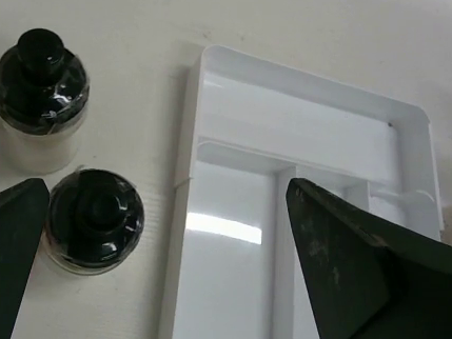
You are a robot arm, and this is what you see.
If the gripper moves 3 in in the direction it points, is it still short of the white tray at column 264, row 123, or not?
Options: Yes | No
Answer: Yes
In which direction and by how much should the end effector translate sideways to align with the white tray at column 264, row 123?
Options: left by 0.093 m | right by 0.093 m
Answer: right by 0.093 m
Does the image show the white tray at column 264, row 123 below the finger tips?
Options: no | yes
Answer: no
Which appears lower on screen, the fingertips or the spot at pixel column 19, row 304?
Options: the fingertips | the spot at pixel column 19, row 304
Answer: the spot at pixel column 19, row 304
